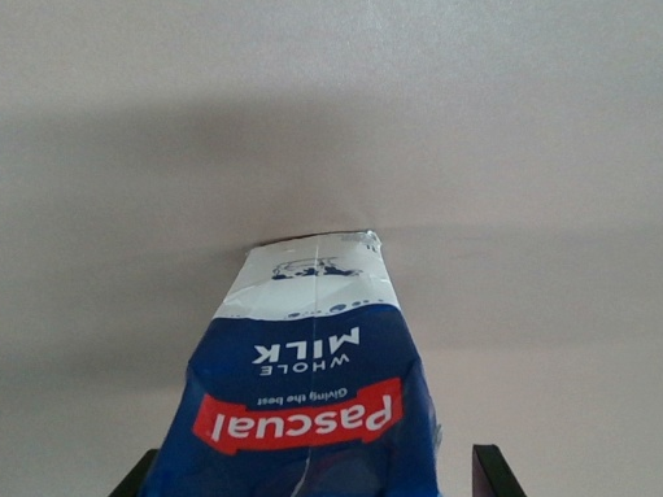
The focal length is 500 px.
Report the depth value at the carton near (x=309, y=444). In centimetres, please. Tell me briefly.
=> In camera coordinates, the carton near (x=309, y=444) has a depth of 11.6 cm.
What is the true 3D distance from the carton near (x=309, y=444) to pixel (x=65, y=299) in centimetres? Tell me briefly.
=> The carton near (x=309, y=444) and pixel (x=65, y=299) sit about 22.6 cm from each other.
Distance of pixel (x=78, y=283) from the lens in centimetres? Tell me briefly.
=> The z-distance from the camera to pixel (x=78, y=283) is 28.6 cm.
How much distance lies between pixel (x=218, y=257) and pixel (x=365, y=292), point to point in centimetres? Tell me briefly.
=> The actual distance between pixel (x=218, y=257) and pixel (x=365, y=292) is close to 11.8 cm.
